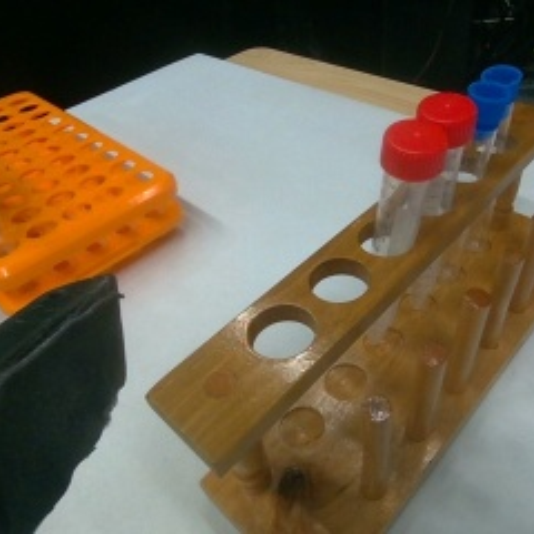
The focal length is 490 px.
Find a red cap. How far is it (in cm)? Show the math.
Pixel: (414, 139)
Edge pixels: (384, 145), (443, 155)
Span in the image = sqrt((443 - 384)^2 + (155 - 145)^2) = 60 px
Real span: about 1.9 cm
Depth = focal length * real span / span in the image = 490 * 1.9 / 60 = 15.5 cm
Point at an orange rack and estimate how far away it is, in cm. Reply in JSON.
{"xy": [85, 199], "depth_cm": 29.8}
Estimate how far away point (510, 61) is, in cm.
182.3
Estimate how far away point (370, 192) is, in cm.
35.9
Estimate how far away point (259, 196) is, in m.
0.369
